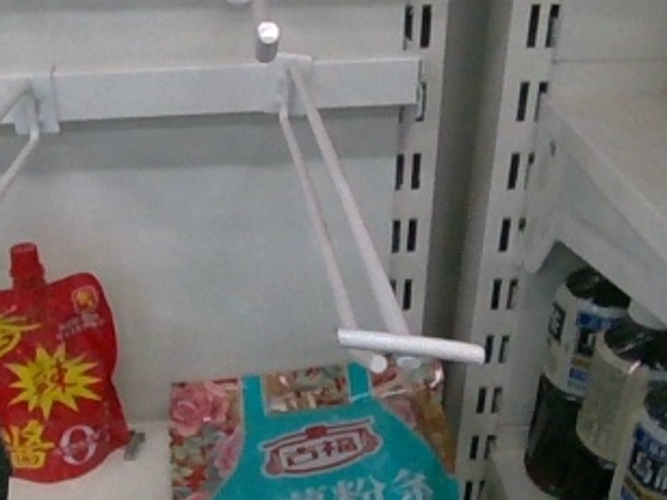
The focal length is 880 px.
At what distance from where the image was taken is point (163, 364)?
0.616m

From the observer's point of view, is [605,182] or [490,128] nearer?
[605,182]

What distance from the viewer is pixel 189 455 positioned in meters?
0.582

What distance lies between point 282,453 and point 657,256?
0.873 feet

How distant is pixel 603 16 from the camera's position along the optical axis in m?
0.544

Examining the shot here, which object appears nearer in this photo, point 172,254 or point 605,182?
point 605,182

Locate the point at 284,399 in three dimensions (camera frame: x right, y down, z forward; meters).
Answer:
(-0.035, 0.107, 0.616)

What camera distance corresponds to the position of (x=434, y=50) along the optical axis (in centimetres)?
55.1

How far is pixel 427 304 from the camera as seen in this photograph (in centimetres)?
65.9

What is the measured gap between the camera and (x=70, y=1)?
0.482 metres

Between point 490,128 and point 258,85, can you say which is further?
point 490,128

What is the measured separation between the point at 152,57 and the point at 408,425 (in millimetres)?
285

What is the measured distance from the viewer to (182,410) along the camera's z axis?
2.000 feet

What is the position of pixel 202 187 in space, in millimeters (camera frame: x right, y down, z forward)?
(-85, -40, 558)

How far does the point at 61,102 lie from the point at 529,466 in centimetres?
43.3

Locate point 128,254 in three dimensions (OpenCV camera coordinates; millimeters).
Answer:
(-137, 3, 572)

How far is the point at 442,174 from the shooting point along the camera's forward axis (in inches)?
24.23

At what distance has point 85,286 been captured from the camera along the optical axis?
53.4cm

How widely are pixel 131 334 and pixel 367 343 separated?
426mm

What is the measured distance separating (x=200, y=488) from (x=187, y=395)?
0.080m

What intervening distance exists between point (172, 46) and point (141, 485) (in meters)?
0.290
